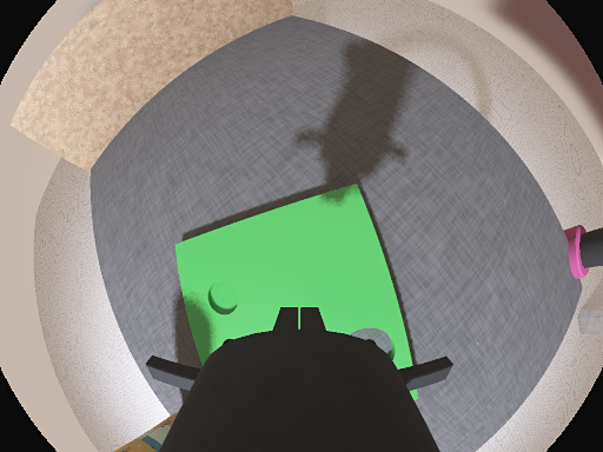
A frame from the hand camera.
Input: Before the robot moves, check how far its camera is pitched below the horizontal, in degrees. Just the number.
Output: 74
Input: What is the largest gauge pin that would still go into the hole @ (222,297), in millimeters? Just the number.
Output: 33
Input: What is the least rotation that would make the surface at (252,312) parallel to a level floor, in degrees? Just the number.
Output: 0
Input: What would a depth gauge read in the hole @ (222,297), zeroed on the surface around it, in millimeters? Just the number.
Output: 5
